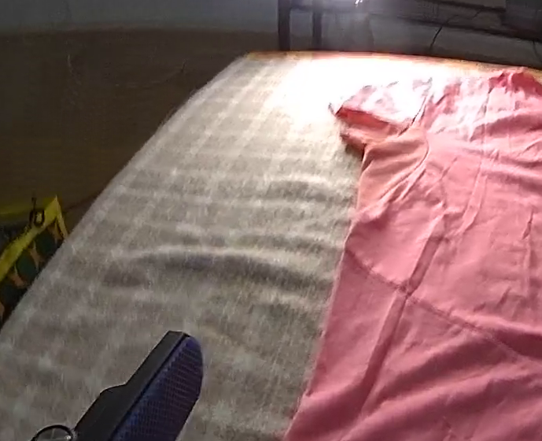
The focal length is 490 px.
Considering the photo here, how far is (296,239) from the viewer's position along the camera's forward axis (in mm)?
379

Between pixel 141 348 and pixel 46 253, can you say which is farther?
pixel 46 253

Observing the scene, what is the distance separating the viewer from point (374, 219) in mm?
384

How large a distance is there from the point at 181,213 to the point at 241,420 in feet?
0.650

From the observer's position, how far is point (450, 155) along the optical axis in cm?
44.5

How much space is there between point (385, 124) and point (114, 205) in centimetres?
28.9

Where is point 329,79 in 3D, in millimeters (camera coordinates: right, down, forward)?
(73, -184, 610)

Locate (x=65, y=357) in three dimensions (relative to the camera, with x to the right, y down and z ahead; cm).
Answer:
(-14.3, 9.0, 29.7)

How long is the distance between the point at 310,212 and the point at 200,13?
1.545 meters

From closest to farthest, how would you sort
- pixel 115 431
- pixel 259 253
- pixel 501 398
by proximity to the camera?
pixel 115 431 → pixel 501 398 → pixel 259 253

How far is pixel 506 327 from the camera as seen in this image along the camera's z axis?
0.881 ft

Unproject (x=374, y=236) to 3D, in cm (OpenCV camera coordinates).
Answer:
(8.1, 1.3, 37.3)

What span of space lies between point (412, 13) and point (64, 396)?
1.230 m

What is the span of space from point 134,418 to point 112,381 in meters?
0.216

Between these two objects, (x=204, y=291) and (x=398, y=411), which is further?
(x=204, y=291)

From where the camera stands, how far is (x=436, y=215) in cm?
38.2

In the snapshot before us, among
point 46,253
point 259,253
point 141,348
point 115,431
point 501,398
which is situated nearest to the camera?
point 115,431

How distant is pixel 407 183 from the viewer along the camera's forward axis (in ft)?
1.377

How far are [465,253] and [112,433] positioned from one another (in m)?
0.315

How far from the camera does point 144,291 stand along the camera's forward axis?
0.339 m

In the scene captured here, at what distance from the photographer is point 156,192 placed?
0.437 metres

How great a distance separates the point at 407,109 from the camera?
1.726 ft

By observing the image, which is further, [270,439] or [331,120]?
[331,120]
